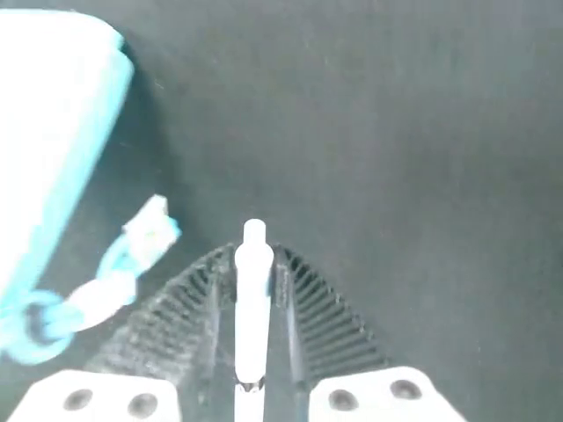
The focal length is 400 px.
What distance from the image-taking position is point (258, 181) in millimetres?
232

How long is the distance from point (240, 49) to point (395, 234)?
0.451 ft

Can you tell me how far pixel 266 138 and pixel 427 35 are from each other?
0.343 ft

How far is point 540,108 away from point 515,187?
46 mm

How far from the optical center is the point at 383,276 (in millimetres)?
235

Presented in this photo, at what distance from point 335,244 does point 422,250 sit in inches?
2.00

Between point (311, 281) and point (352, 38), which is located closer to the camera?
point (311, 281)

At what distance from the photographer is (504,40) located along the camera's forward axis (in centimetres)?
21.8

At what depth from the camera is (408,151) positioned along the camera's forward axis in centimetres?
22.7

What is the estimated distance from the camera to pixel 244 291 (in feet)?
0.427

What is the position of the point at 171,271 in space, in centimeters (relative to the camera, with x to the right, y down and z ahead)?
(-7.0, 3.6, 23.9)

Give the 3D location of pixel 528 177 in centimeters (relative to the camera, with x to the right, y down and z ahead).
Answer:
(13.6, -1.9, 22.6)

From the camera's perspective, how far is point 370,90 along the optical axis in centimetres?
22.3

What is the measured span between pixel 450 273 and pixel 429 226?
3.1cm

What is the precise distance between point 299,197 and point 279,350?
9.2 cm

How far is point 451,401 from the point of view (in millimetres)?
244

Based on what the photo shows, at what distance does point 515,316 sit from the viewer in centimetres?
23.6

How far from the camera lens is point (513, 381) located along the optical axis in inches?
9.50

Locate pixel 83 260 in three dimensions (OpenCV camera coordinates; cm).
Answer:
(-12.3, 3.0, 23.9)

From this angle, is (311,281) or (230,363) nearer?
(311,281)
